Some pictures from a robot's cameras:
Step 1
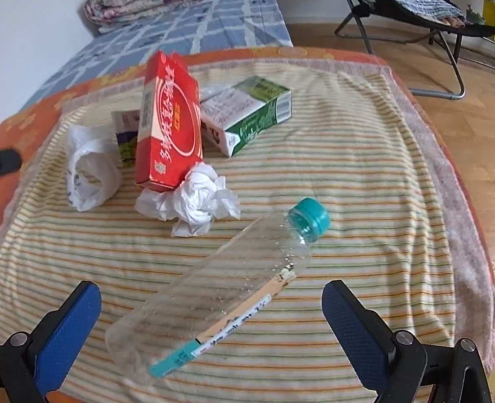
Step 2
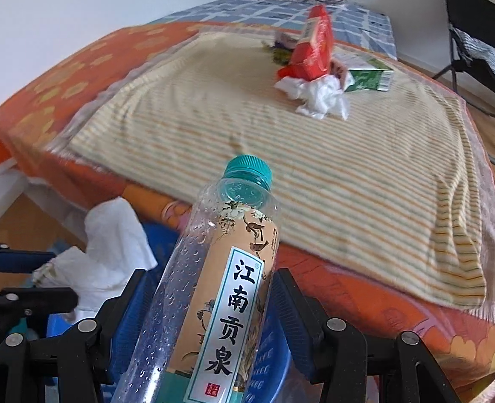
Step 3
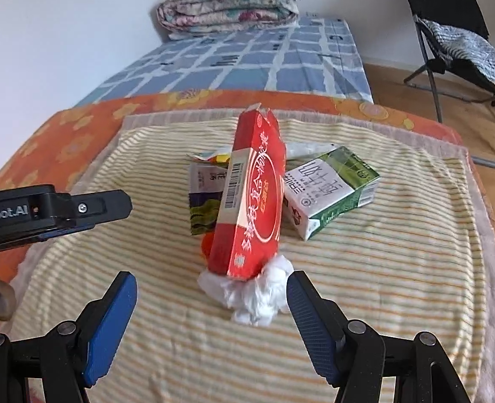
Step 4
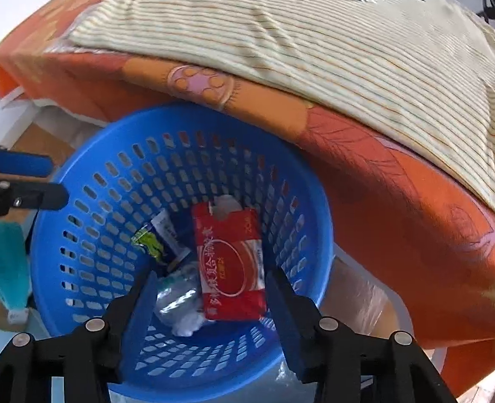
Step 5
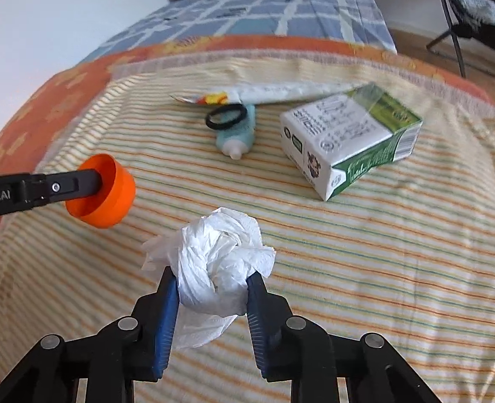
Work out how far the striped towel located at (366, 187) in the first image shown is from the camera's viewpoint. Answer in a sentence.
The camera is 25.0 cm from the striped towel located at (366, 187) in the first image shown.
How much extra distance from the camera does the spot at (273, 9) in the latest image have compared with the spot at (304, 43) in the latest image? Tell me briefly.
By about 23.2 cm.
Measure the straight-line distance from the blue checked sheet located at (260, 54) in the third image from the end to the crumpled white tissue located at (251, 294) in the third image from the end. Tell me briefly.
Somewhere around 81.0 cm.
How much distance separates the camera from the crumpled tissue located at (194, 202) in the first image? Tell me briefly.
That's 21.4 cm.
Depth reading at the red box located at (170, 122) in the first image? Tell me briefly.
That's 21.9 cm.
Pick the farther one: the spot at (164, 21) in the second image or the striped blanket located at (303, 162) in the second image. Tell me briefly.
Probably the spot at (164, 21) in the second image.
